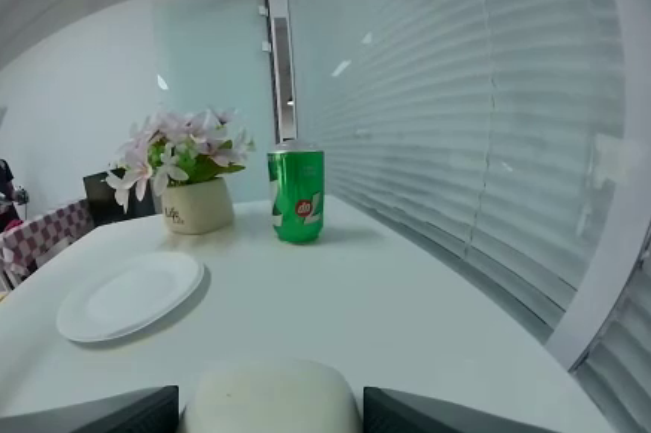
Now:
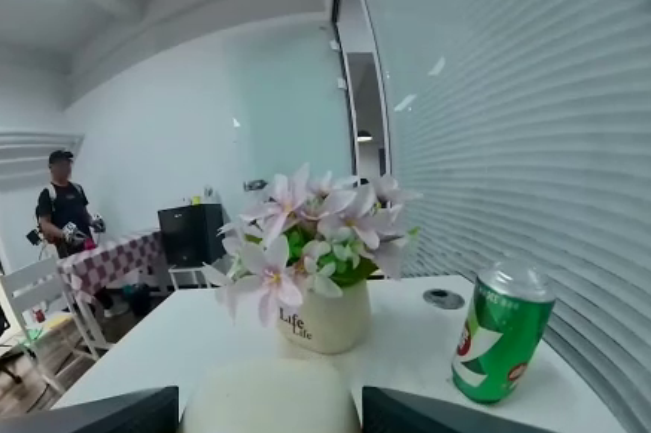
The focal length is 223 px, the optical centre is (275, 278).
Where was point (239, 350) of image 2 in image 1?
[137, 242]
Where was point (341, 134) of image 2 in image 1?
[265, 96]
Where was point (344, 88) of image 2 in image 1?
[269, 51]
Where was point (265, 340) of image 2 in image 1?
[158, 235]
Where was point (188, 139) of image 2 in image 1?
[113, 103]
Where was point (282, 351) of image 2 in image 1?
[167, 238]
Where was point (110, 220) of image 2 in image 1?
[36, 195]
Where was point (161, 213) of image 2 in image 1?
[86, 179]
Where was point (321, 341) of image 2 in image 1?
[189, 223]
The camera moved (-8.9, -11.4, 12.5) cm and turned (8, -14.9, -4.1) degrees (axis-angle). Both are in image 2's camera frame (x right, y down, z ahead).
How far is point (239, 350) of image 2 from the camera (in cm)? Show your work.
Same point in image 1: (137, 242)
Lens distortion: too large to triangulate
Depth by eye ~ 27.5 cm
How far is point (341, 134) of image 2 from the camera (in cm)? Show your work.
Same point in image 1: (265, 96)
Lens distortion: too large to triangulate
Depth by eye ~ 156.2 cm
